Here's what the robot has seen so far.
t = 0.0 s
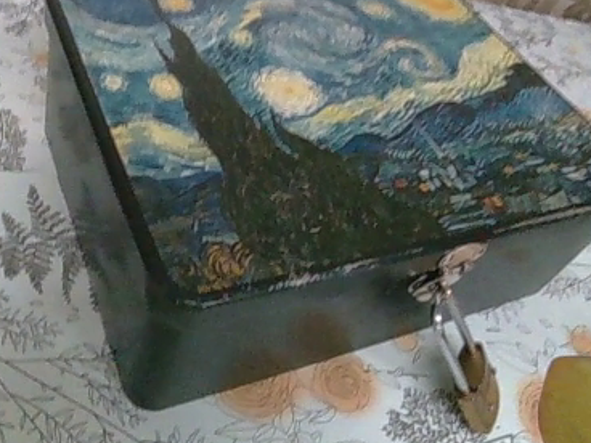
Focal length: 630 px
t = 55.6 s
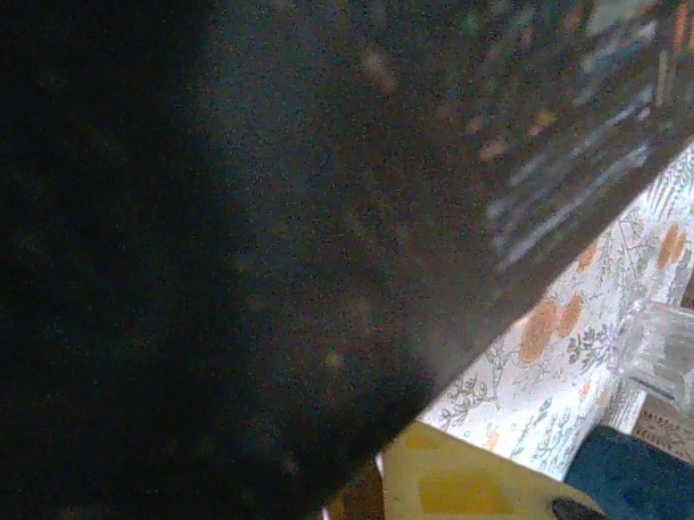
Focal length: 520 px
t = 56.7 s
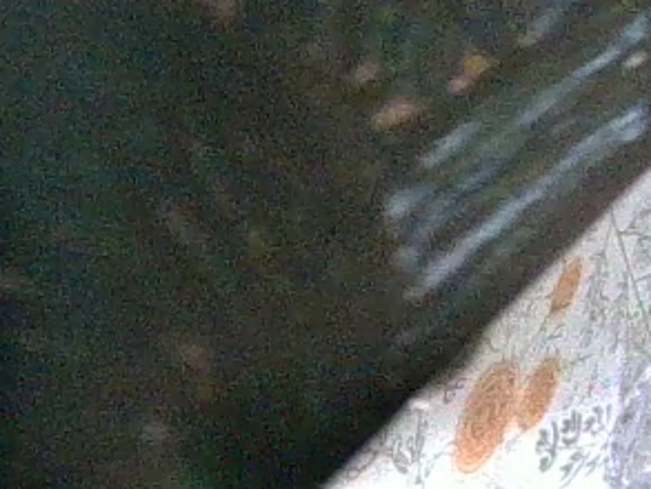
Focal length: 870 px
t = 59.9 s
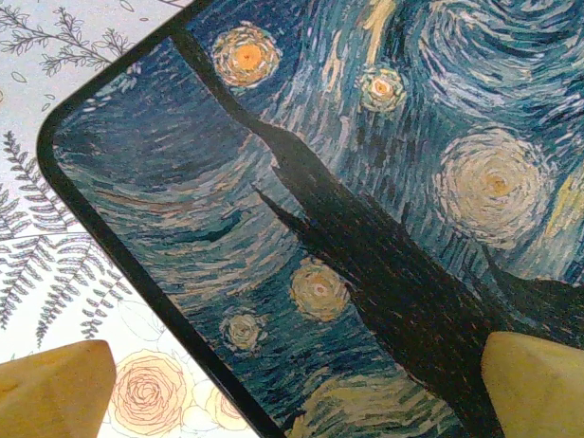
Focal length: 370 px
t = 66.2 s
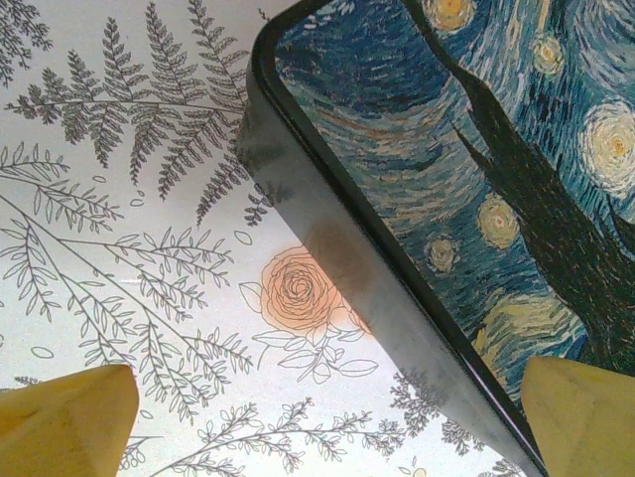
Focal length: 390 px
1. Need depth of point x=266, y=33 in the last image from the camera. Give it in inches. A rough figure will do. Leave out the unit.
4
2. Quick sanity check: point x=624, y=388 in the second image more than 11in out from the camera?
yep
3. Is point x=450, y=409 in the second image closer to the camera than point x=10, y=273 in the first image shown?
yep
